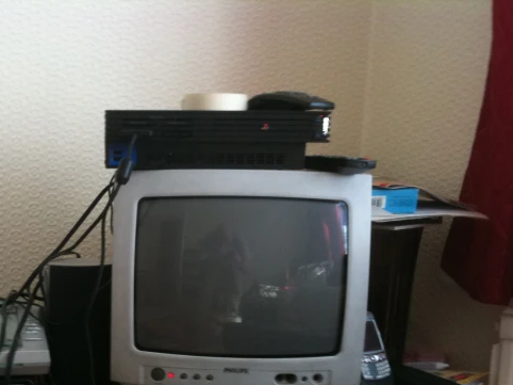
what's the real distance the black cordless phone at (375, 363) to the crt television at (241, 287)
No need to be exact. Reply in plain English. Answer: approx 0.3 m
